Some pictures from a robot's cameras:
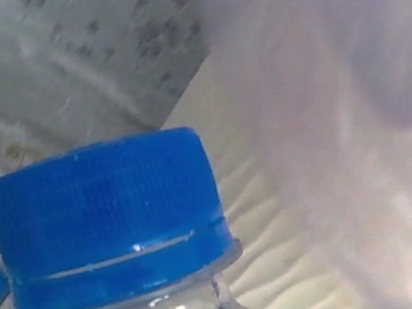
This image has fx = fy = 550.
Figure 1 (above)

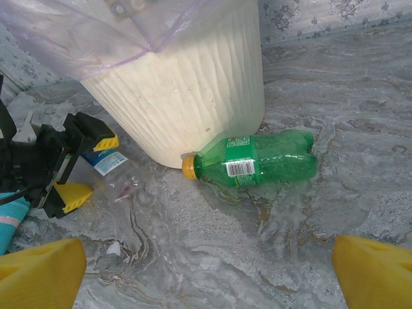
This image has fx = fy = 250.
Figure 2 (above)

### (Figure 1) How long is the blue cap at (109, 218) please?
Somewhere around 0.031 metres.

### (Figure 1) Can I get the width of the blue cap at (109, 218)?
I'd put it at 0.020 metres.

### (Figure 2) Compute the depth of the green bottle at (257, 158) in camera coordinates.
The camera is 0.279 metres from the green bottle at (257, 158).

